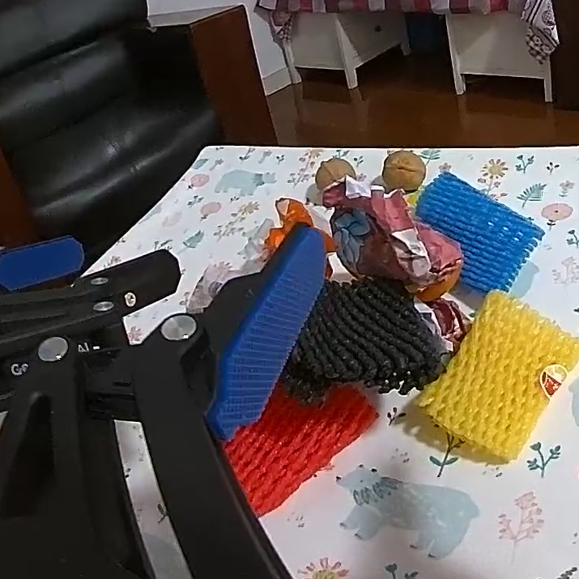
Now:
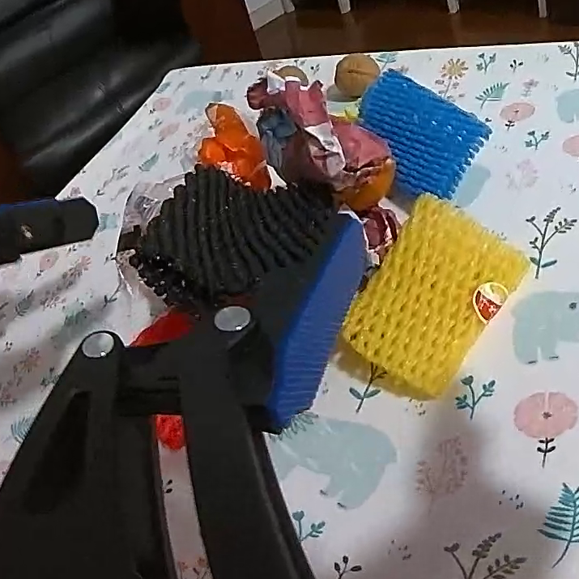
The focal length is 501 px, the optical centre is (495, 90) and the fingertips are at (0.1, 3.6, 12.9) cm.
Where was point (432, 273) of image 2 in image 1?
[504, 357]
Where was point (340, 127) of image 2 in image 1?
[422, 232]
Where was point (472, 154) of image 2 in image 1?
[528, 253]
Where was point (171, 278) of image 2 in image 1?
[286, 369]
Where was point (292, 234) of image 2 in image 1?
[388, 328]
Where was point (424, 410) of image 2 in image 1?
[500, 473]
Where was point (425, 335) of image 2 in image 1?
[502, 410]
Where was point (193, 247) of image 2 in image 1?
[304, 340]
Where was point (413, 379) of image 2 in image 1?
[494, 446]
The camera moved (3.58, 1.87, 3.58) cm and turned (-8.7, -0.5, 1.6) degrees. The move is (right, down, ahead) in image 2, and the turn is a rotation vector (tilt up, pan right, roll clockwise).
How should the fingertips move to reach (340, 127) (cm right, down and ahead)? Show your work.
In image 1: (422, 232)
Lens distortion: small
Without the rotation = (422, 232) rotated by (8.7, 0.5, -1.6) degrees = (431, 154)
Shift in x = 431 - 340 = 91 px
Pixels from centre = 431 - 495 = -64 px
Depth = (focal length * move right - pixels from centre * move ahead) / shift = (501 * 3.58 - (-64) * 3.58) / 91 = (1793.58 - (-229.12)) / 91 = 2022.7 / 91 = 22.2 cm
Right of the camera: about -7.1 cm
Down from the camera: about 1.7 cm
Offset = (right, down, depth) - fingertips = (-7.1, 1.7, 22.2) - (0.1, 3.6, 12.9) = (-7.2, -1.9, 9.3) cm
Would closing now pinch that exact spot? no
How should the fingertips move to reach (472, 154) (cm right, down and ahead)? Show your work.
In image 1: (528, 253)
Lens distortion: small
Without the rotation = (528, 253) rotated by (8.7, 0.5, -1.6) degrees = (534, 171)
Shift in x = 534 - 472 = 62 px
Pixels from centre = 534 - 495 = 39 px
Depth = (focal length * move right - pixels from centre * move ahead) / shift = (501 * 3.58 - 39 * 3.58) / 62 = (1793.58 - 139.62) / 62 = 1653.96 / 62 = 26.7 cm
Right of the camera = (x - centre x) * depth / focal length = (472 - 495) * 26.7 / 501 = -1.2 cm
Down from the camera = (y - centre y) * depth / focal length = (154 - 90) * 26.7 / 501 = 3.4 cm
Offset = (right, down, depth) - fingertips = (-1.2, 3.4, 26.7) - (0.1, 3.6, 12.9) = (-1.3, -0.2, 13.8) cm
Would closing now pinch that exact spot? no
